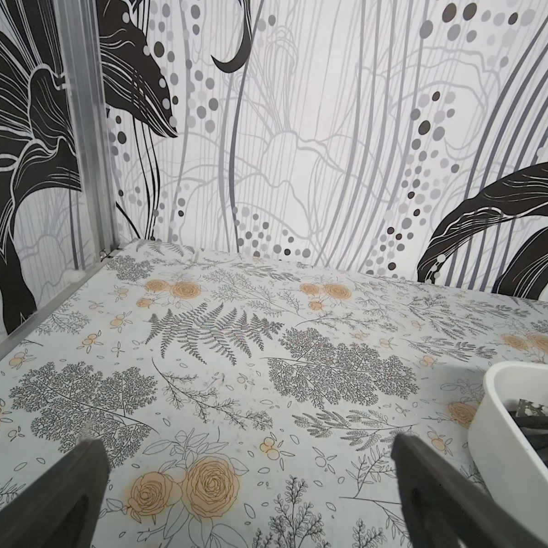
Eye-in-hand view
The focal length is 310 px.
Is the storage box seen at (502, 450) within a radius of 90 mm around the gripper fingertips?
No.

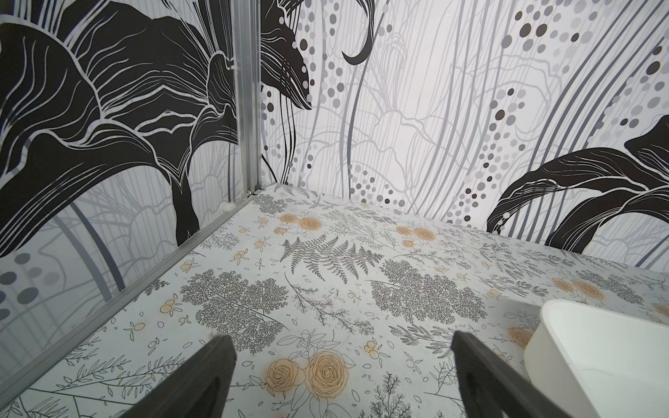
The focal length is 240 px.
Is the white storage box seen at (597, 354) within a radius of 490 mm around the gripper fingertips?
Yes.

